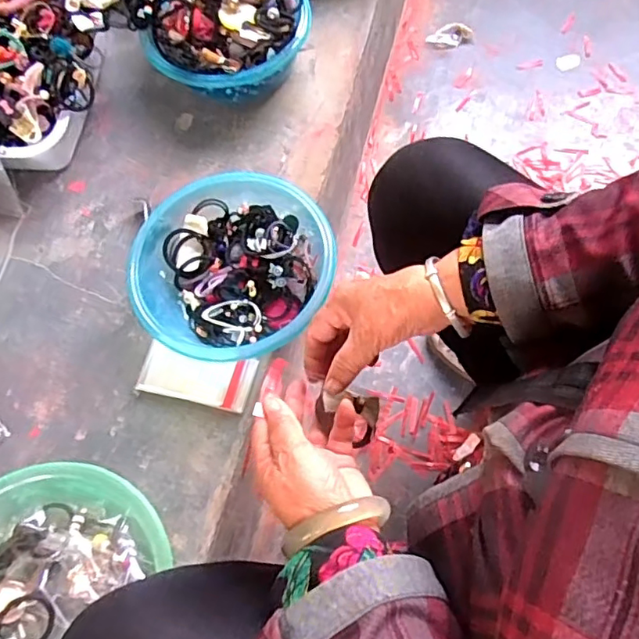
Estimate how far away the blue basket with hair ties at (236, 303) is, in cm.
64.9
